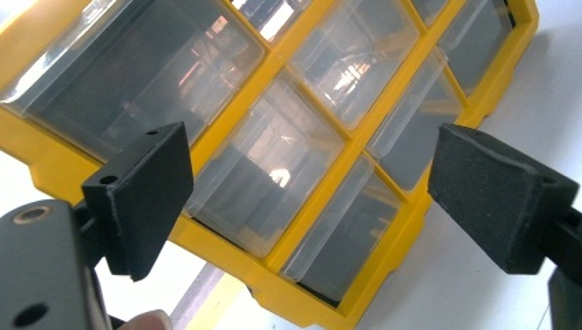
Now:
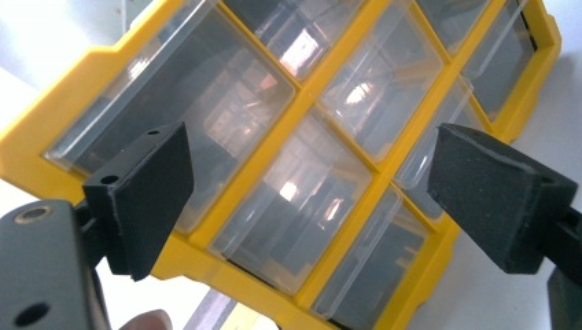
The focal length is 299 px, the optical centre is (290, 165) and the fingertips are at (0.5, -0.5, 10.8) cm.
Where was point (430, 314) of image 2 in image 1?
[400, 281]
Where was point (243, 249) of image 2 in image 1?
[209, 210]
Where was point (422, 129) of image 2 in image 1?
[395, 100]
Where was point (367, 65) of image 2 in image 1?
[339, 28]
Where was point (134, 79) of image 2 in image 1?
[90, 26]
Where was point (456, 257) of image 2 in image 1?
[427, 227]
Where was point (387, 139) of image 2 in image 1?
[360, 107]
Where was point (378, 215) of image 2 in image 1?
[349, 182]
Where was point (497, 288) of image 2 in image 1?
[464, 254]
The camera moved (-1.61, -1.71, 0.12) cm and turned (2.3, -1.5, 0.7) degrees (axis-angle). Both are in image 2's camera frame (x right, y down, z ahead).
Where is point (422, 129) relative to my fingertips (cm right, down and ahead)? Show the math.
Match in image 1: (395, 100)
Lens distortion: small
Corrected for the turn = (395, 100) rotated by (-2.3, 1.5, -0.7) degrees = (402, 111)
Shift in x = 402 - 422 = -20 px
Pixels from centre = 402 - 290 = 112 px
Depth = (focal length * move right - pixels from centre * move ahead) / shift = (299 * (-1.61) - 112 * 0.12) / (-20) = (-481.39 - 13.44) / (-20) = -494.83 / (-20) = 24.7 cm
Right of the camera = (x - centre x) * depth / focal length = (422 - 290) * 24.7 / 299 = 10.9 cm
Down from the camera = (y - centre y) * depth / focal length = (129 - 165) * 24.7 / 299 = -3.0 cm
Offset = (right, down, depth) - fingertips = (10.9, -3.0, 24.7) - (0.5, -0.5, 10.8) = (10.4, -2.5, 13.9) cm
Between the fingers? no
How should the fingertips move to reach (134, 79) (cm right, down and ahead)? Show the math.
Match in image 1: (90, 26)
Lens distortion: small
Corrected for the turn = (90, 26) rotated by (-2.3, 1.5, -0.7) degrees = (103, 45)
Shift in y = 45 - 79 = -34 px
Pixels from centre = 45 - 165 = -120 px
Depth = (focal length * move down - pixels from centre * move ahead) / shift = (299 * (-1.71) - (-120) * 0.12) / (-34) = (-511.29 - (-14.4)) / (-34) = -496.89 / (-34) = 14.6 cm
Right of the camera = (x - centre x) * depth / focal length = (134 - 290) * 14.6 / 299 = -7.6 cm
Down from the camera = (y - centre y) * depth / focal length = (79 - 165) * 14.6 / 299 = -4.2 cm
Offset = (right, down, depth) - fingertips = (-7.6, -4.2, 14.6) - (0.5, -0.5, 10.8) = (-8.1, -3.7, 3.8) cm
Between the fingers? no
